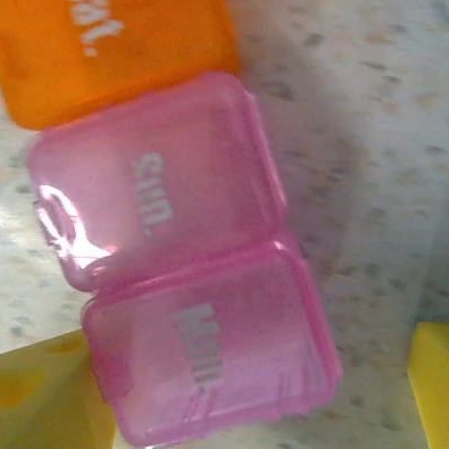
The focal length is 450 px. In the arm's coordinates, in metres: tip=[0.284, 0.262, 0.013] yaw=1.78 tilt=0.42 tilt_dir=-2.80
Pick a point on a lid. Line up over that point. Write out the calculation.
Lid: pixel (217, 346)
Where the gripper would land: (269, 346)
Error right in the picture ≈ -0.007 m
Error up in the picture ≈ 0.010 m
Picture right, in the arm's axes = (cos(yaw), sin(yaw)) = (cos(1.78), sin(1.78)) = (-0.208, 0.978)
Picture up, in the arm's axes = (-sin(yaw), cos(yaw)) = (-0.978, -0.208)
Move = error right × picture right + error up × picture up = -0.007 × (-0.208, 0.978) + 0.010 × (-0.978, -0.208) = (-0.008, -0.009) m
Target = tip + move = (0.284, 0.262) + (-0.008, -0.009) = (0.276, 0.253) m
Distance to move = √((-0.008)² + (-0.009)²) = 0.012 m
Lined up to begin with (within 0.02 m)? 0.012 < 0.02, so yes
